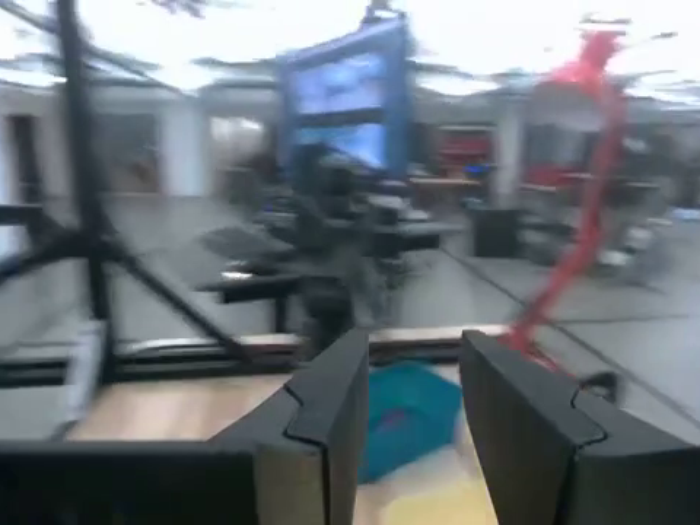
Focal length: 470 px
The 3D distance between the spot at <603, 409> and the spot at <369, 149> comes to 1187 millimetres.
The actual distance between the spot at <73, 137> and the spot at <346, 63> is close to 773 millimetres.
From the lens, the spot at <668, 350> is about 2820 millimetres away.
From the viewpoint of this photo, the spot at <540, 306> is 746 millimetres away.
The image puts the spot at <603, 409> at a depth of 66 millimetres.
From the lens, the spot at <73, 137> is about 676 millimetres away.
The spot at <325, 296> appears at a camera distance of 768 millimetres.
